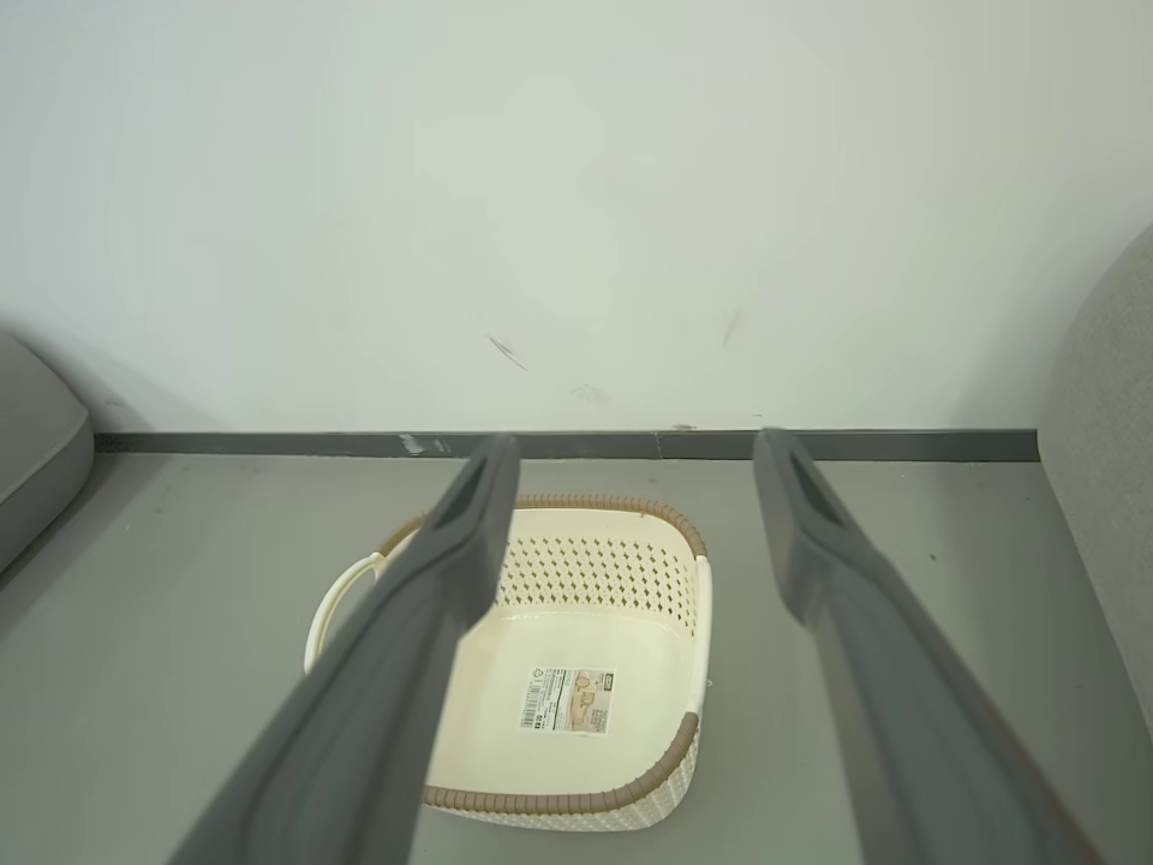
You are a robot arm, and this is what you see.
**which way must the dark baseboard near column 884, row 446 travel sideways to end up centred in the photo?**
left

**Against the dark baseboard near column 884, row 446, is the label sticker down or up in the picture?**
down

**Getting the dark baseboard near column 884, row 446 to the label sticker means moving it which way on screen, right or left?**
left

